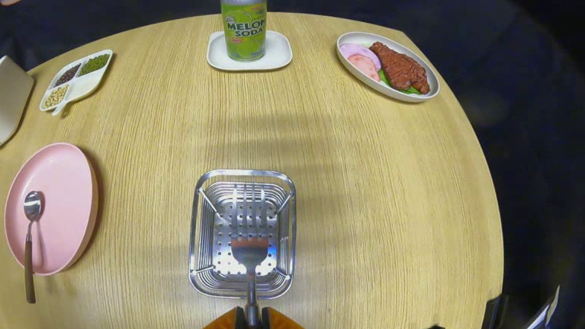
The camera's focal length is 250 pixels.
[INFO] the divided snack dish at [77, 81] ↔ the pink plate at [63, 186] distance (centimeters): 25.8
[INFO] the pink plate at [63, 186] depth estimate (centimeters): 23.9
[INFO] distance camera to the surface at [329, 298] (centimeters): 23.6
[INFO] the divided snack dish at [77, 81] camera distance (centimeters): 32.3
[INFO] the surface at [338, 277] camera distance (centimeters): 24.8
[INFO] camera range to the surface at [205, 80] (centimeters): 35.3
